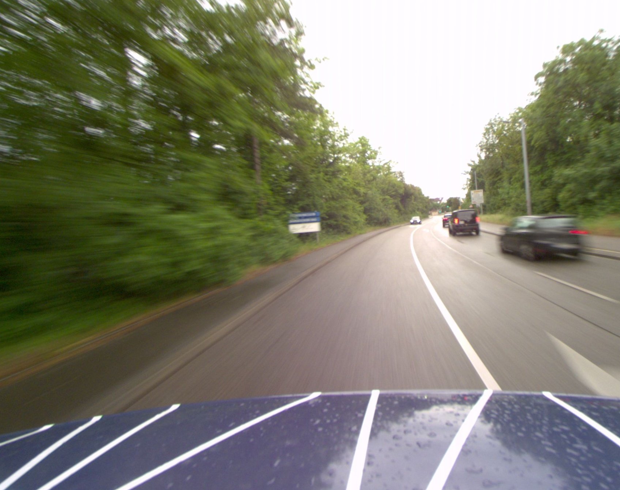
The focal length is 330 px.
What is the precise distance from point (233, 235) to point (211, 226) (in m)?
0.46

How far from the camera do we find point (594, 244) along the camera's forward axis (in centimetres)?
766

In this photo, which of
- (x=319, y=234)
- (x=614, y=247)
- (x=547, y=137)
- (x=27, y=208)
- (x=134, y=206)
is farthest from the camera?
(x=547, y=137)

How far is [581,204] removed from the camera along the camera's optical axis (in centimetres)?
1847

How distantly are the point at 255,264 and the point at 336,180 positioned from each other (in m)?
19.2

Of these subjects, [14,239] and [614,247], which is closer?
[14,239]

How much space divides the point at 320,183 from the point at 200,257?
15.1 metres

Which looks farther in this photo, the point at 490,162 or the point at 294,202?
the point at 490,162

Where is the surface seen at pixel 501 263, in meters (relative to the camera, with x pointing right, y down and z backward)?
(6.60, 0.67, -10.52)

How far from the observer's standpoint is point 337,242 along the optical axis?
2132 centimetres

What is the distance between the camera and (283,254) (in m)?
12.0

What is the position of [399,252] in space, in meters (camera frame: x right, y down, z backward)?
(4.37, 0.39, -15.60)

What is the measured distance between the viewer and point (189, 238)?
21.6 ft

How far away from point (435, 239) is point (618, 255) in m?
13.3

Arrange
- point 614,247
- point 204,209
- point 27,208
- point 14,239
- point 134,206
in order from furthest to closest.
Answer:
point 614,247 > point 204,209 > point 134,206 > point 14,239 > point 27,208

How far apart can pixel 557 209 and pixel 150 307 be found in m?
28.1

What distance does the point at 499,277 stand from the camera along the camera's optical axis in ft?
27.1

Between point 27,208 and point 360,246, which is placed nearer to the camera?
point 27,208

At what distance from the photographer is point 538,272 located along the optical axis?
8614 mm

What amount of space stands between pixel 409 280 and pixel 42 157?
7462 millimetres

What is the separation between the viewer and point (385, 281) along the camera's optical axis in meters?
8.75

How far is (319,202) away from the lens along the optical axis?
69.6 feet

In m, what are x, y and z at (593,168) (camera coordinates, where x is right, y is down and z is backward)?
(18.16, -4.89, -18.12)
